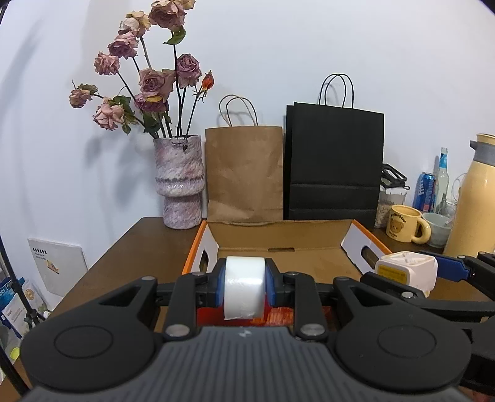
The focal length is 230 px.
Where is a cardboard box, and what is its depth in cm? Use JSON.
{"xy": [325, 250], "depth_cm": 49.3}
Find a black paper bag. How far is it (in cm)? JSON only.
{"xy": [336, 147], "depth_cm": 53.1}
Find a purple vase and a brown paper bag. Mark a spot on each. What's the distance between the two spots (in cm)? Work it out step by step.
Purple vase: at (178, 156), depth: about 53.1 cm
Brown paper bag: at (244, 169), depth: about 60.0 cm
Difference in the image plane: about 16.2 cm
Depth difference = 60.0 - 53.1 = 6.9 cm
Straight-line distance = sqrt(difference in the image plane^2 + depth difference^2) = sqrt(16.2^2 + 6.9^2) = 17.6 cm
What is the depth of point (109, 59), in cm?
39.9
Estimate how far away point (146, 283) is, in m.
0.088
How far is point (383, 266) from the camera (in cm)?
15.3
